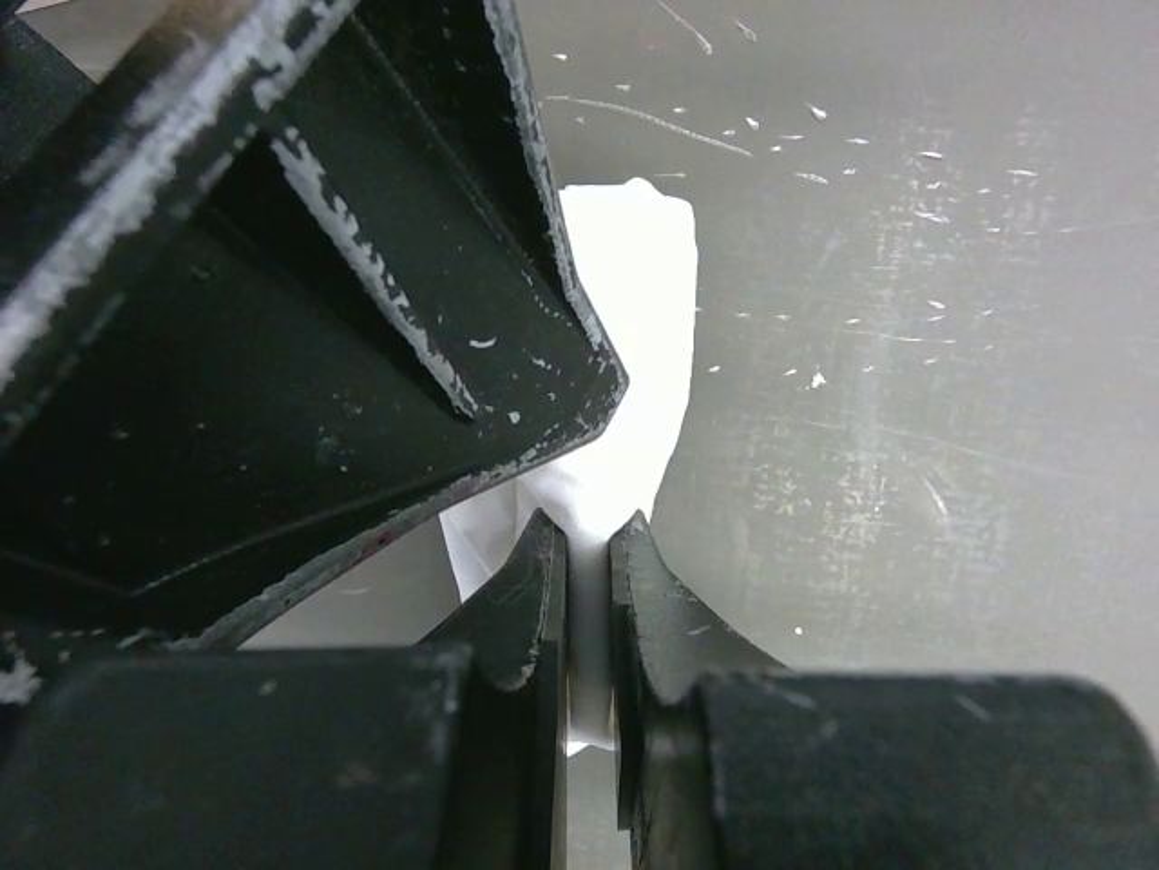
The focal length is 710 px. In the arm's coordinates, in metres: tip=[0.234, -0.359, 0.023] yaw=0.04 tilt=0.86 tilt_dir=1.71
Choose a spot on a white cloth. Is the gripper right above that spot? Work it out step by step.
White cloth: at (618, 470)
Spot straight below the gripper: (599, 520)
Offset right in the image ≈ 0.007 m
Offset up in the image ≈ 0.014 m
Image right, in the arm's axes = (cos(yaw), sin(yaw)) = (cos(0.04), sin(0.04)) = (0.999, 0.040)
Image up, in the arm's axes = (-sin(yaw), cos(yaw)) = (-0.040, 0.999)
Move = offset right × image right + offset up × image up = 0.007 × (0.999, 0.040) + 0.014 × (-0.040, 0.999) = (0.006, 0.014) m
Target = tip + move = (0.234, -0.359) + (0.006, 0.014) = (0.240, -0.345) m
Length of the move = √(0.006² + 0.014²) = 0.015 m
Lined up (within 0.02 m)? 0.015 < 0.02, so yes
